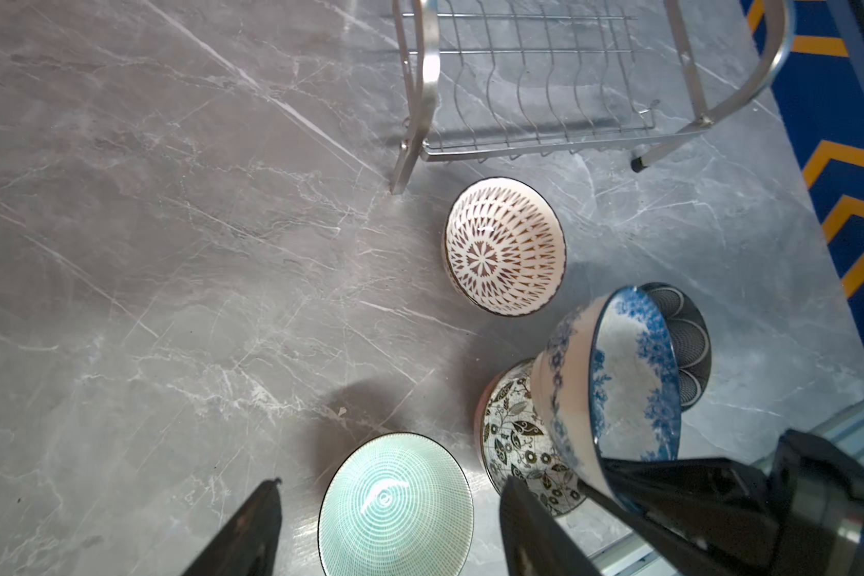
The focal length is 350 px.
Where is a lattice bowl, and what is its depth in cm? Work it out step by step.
Pixel: (504, 244)
Edge pixels: (443, 246), (565, 246)
Span in pixels = 565 - 443 = 122 px
Physical span ≈ 10.9 cm
Depth = focal length * physical span / span in pixels = 350 * 10.9 / 122 = 31.3 cm
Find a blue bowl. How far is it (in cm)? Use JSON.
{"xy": [626, 372], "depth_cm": 23.9}
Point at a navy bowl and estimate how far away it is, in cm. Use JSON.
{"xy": [686, 342], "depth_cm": 33.8}
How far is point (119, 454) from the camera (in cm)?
25.4
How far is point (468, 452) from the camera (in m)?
0.316
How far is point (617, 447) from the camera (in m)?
0.226
